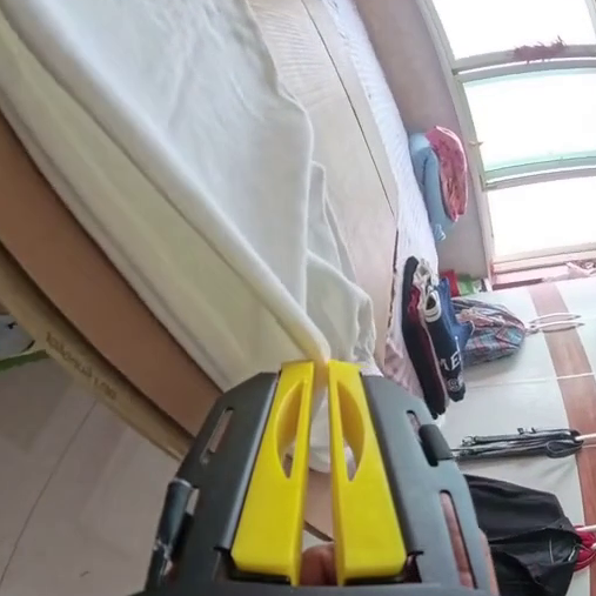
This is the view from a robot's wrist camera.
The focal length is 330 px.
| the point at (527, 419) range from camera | 203 cm. |
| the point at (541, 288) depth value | 303 cm. |
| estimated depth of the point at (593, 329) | 231 cm. |
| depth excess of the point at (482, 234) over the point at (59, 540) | 270 cm. |
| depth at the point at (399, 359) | 85 cm. |
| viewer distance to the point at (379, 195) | 89 cm. |
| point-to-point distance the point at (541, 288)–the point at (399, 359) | 324 cm. |
